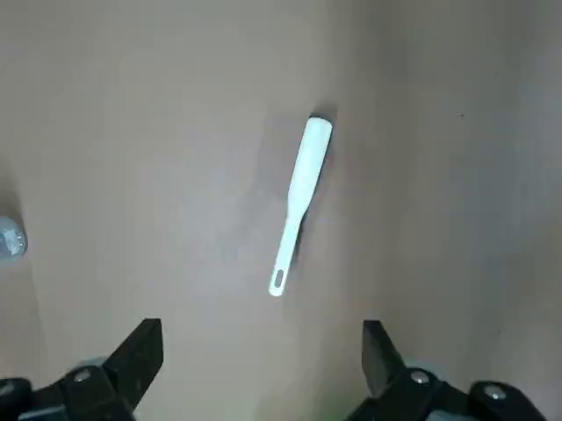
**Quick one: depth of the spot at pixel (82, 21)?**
526 mm.

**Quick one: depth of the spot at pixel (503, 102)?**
532 mm.

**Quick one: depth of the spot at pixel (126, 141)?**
563 mm.

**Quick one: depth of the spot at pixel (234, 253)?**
598 mm.

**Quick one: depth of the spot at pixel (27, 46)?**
536 mm.

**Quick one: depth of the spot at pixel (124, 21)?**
524 mm.

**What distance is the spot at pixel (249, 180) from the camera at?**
570 mm.

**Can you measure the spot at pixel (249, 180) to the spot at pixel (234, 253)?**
131 mm.

